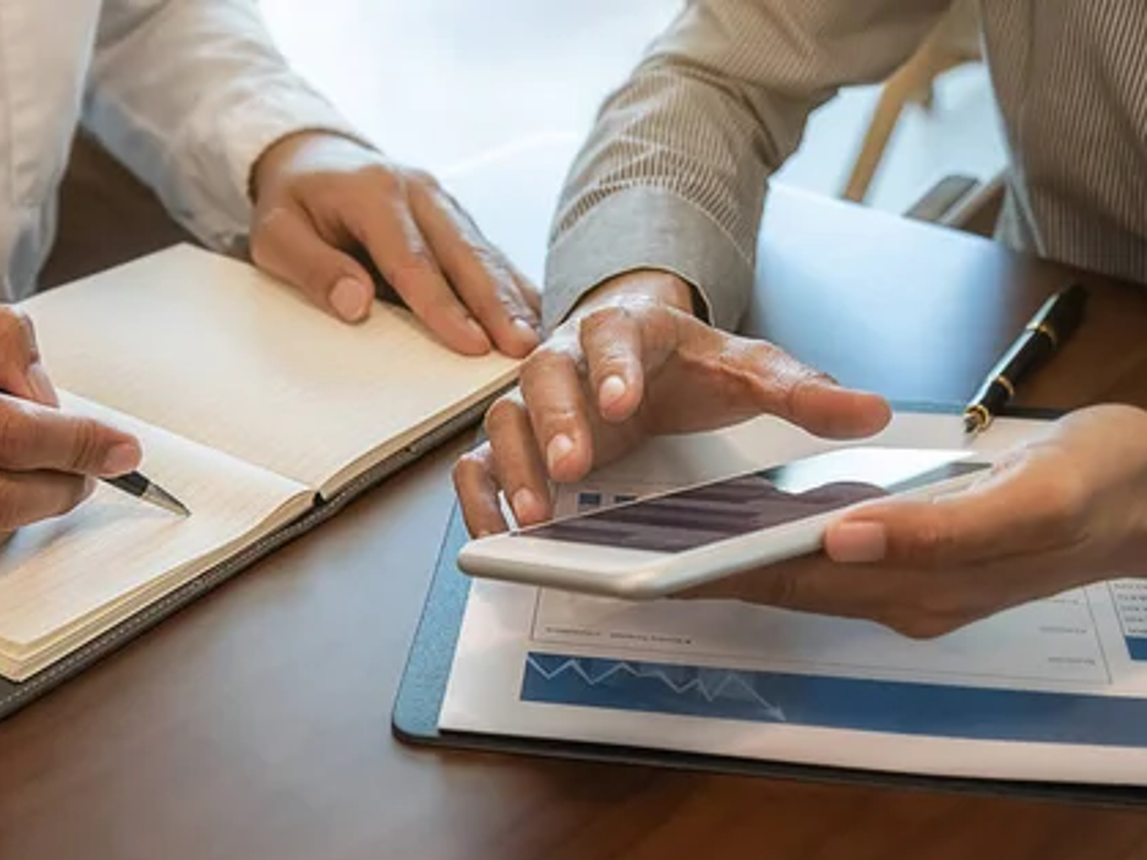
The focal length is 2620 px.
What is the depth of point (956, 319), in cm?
108.1
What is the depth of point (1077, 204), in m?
1.204
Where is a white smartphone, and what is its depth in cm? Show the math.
Location: (710, 524)
Edge pixels: (469, 573), (984, 464)
Apparent size = √((984 − 469)² + (573 − 464)²) = 526 px
True size ≈ 15.9 cm
Distance = focal length × true size / apparent size = 2620 × 15.9 / 526 = 79.2 cm
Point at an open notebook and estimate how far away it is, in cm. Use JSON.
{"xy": [198, 428], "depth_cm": 99.5}
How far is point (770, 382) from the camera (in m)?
0.906
